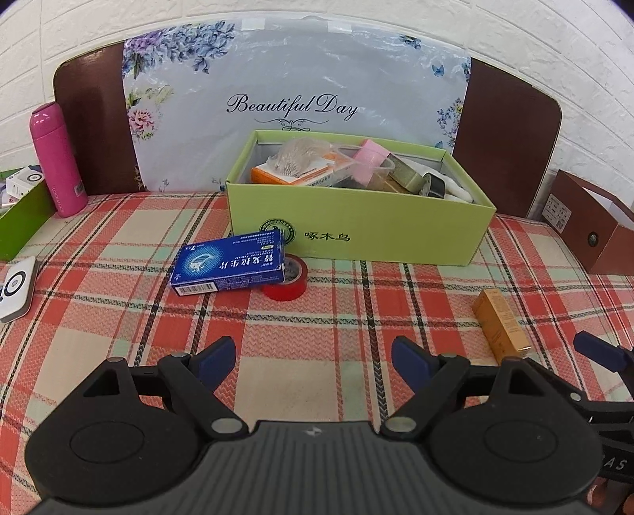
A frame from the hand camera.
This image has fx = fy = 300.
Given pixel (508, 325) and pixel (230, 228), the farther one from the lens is pixel (230, 228).
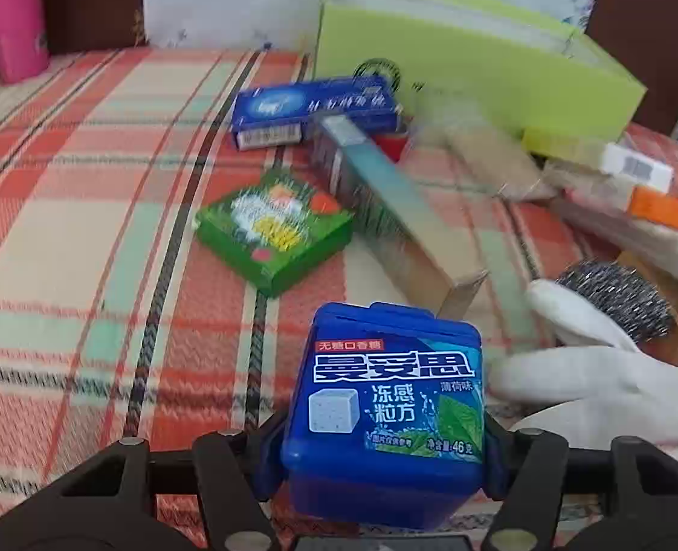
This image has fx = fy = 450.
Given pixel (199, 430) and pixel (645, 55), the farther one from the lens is pixel (645, 55).
